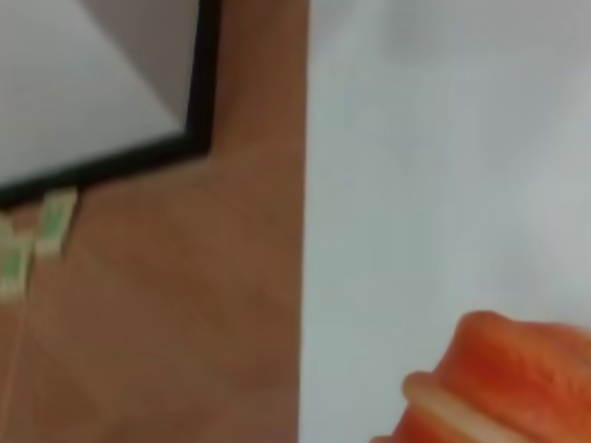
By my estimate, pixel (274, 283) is 1.3 meters from the camera.
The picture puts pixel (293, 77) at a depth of 1.5 meters.
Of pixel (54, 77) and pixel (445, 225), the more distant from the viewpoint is pixel (54, 77).
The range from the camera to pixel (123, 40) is 1.3 meters.
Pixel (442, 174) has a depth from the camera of 0.3 meters.
